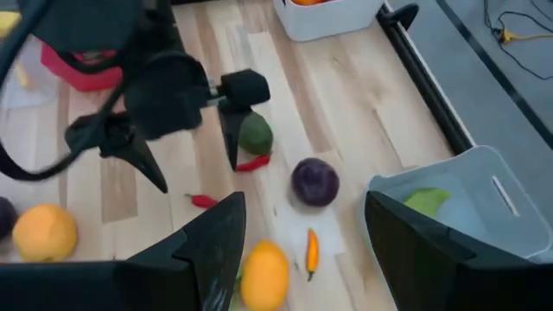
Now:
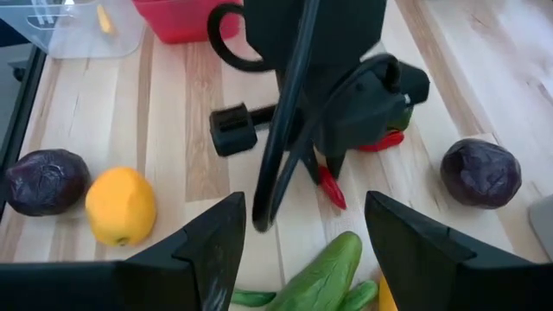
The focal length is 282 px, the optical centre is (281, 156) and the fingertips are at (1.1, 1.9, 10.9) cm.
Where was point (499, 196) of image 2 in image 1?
[326, 196]
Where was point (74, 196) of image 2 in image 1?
[2, 231]
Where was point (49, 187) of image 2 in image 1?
out of view
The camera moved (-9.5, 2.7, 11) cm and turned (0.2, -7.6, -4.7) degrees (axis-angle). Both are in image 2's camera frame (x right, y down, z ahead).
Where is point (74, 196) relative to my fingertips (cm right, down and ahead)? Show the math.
Same point in image 1: (2, 231)
Lens distortion: small
Corrected for the turn = (2, 231) rotated by (-0.2, 7.6, 4.7) degrees = (63, 205)
Disparity in x = 63 - 74 = -11 px
Pixels from centre = 63 - 281 = -218 px
Depth = (focal length * move right - pixels from centre * move ahead) / disparity = (282 * (-9.5) - (-218) * 11) / (-11) = (-2679 - (-2398)) / (-11) = -281 / (-11) = 25.5 cm
Right of the camera: about -19.0 cm
Down from the camera: about 3.6 cm
Offset = (right, down, depth) - fingertips = (-19.0, 3.6, 25.5) - (1.1, 1.9, 10.9) = (-20.1, 1.7, 14.6) cm
Between the fingers? no
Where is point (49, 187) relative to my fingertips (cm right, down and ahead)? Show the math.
Same point in image 1: out of view, so can't triangulate
Estimated depth: about 24.7 cm
Right of the camera: about -20.6 cm
Down from the camera: about 2.7 cm
Offset = (right, down, depth) - fingertips = (-20.6, 2.7, 24.7) - (1.1, 1.9, 10.9) = (-21.7, 0.8, 13.8) cm
Between the fingers? no
